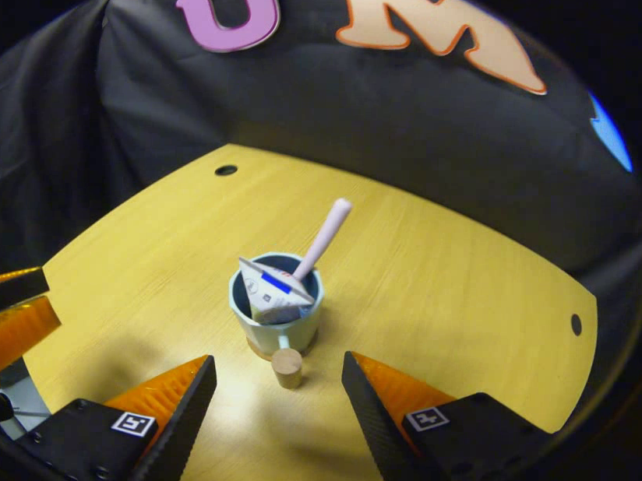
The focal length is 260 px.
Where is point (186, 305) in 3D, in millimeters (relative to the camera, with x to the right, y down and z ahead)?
(-176, 98, 286)

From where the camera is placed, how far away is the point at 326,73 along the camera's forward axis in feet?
1.23

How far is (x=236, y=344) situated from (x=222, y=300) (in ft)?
0.24

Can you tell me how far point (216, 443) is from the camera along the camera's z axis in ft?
0.52

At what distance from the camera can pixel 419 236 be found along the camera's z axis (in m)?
0.40

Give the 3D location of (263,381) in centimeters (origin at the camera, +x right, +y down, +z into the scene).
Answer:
(-5.6, 17.4, 22.5)

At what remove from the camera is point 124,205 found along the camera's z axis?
0.44m

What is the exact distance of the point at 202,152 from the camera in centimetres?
65.5

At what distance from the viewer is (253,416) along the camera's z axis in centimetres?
19.2

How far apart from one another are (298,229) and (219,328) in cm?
21.3

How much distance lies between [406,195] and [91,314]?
0.62 meters

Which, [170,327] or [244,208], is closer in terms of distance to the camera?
[170,327]

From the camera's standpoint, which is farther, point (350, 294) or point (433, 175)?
point (433, 175)

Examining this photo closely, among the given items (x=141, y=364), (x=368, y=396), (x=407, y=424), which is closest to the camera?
(x=407, y=424)

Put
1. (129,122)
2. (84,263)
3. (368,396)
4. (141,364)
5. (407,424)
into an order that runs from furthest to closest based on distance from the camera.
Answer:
(129,122)
(84,263)
(141,364)
(368,396)
(407,424)

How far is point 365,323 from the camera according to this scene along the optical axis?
285 mm

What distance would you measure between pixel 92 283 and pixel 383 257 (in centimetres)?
48.6

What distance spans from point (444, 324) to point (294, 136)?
1.673 ft

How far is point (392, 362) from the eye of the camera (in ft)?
0.81

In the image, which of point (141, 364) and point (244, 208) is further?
point (244, 208)

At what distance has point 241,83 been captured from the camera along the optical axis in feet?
1.40

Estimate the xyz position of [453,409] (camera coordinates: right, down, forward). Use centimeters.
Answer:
(5.9, 7.4, 6.7)

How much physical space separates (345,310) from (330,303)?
0.02 metres
